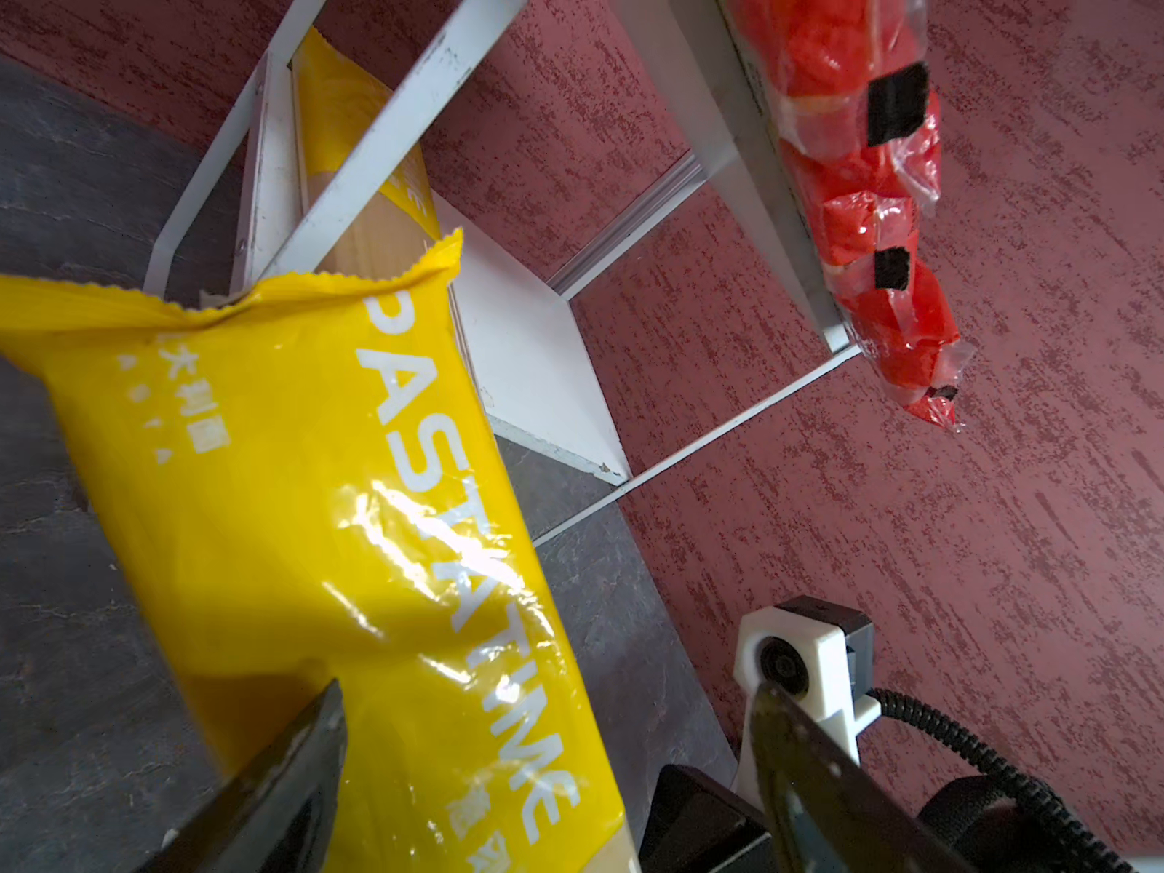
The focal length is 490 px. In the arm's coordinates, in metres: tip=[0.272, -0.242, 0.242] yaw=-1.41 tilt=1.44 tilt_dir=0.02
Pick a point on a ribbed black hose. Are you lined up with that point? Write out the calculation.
Ribbed black hose: pixel (1074, 838)
Where the gripper would land if lowered vertically: (510, 727)
Gap right in the picture ~ 0.221 m
Gap up in the picture ~ 0.013 m (measured in the arm's xy plane; from this camera angle, the point appears below the landing spot)
Picture right, in the arm's axes = (cos(yaw), sin(yaw)) = (cos(-1.41), sin(-1.41)) = (0.160, -0.987)
Picture up, in the arm's axes = (-sin(yaw), cos(yaw)) = (0.987, 0.160)
Move = gap right * picture right + gap up * picture up = 0.221 * (0.160, -0.987) + 0.013 * (0.987, 0.160) = (0.048, -0.216) m
New position = tip + move = (0.272, -0.242) + (0.048, -0.216) = (0.320, -0.458) m
Length of the move = sqrt(0.048**2 + (-0.216)**2) = 0.221 m
Lined up (within 0.02 m)? 0.221 >= 0.02, so no
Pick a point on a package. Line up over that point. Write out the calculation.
Package: pixel (279, 438)
Where the gripper would land if lowered vertically: (510, 727)
Gap right in the picture ~ -0.065 m
Gap up in the picture ~ 0.026 m
Picture right, in the arm's axes = (cos(yaw), sin(yaw)) = (cos(-1.41), sin(-1.41)) = (0.160, -0.987)
Picture up, in the arm's axes = (-sin(yaw), cos(yaw)) = (0.987, 0.160)
Move = gap right * picture right + gap up * picture up = -0.065 * (0.160, -0.987) + 0.026 * (0.987, 0.160) = (0.015, 0.068) m
New position = tip + move = (0.272, -0.242) + (0.015, 0.068) = (0.287, -0.174) m
Length of the move = sqrt(0.015**2 + 0.068**2) = 0.070 m
Lined up already (within 0.02 m)? 0.070 >= 0.02, so no
